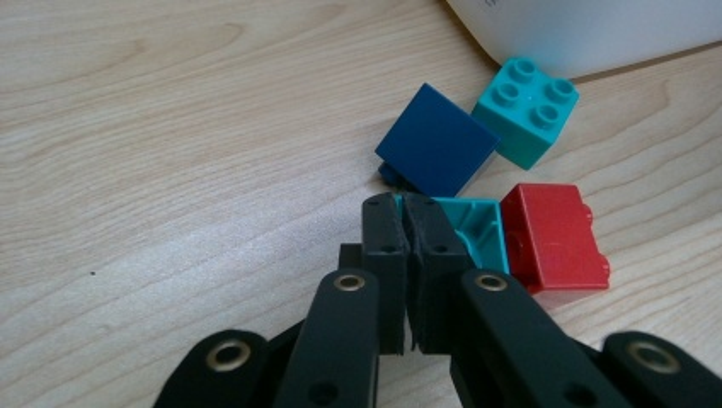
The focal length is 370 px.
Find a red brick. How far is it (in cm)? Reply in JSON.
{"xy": [552, 243], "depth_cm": 10.0}
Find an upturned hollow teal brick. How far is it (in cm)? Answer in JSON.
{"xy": [475, 230], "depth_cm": 10.0}
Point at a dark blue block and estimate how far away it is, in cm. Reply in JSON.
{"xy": [435, 141], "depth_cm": 12.1}
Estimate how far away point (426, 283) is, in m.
0.077
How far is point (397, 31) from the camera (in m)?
0.178
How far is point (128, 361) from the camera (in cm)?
10.5
